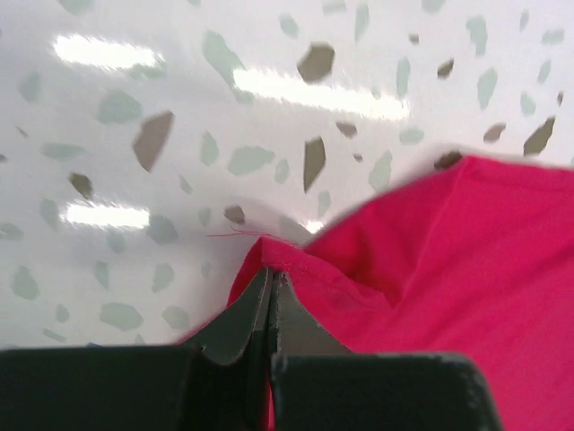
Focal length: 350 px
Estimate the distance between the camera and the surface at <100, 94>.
Roughly 141 millimeters.

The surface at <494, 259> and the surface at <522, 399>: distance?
Estimated: 148 millimeters.

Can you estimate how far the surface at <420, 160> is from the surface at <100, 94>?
Estimated: 154 millimeters.

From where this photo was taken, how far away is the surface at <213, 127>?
155 millimeters or so.

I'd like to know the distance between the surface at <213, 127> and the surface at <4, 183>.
I get 88 millimeters.

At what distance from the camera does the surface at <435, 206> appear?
185 millimeters from the camera.

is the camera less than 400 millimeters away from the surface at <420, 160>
Yes.

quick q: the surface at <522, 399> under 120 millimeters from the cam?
No.

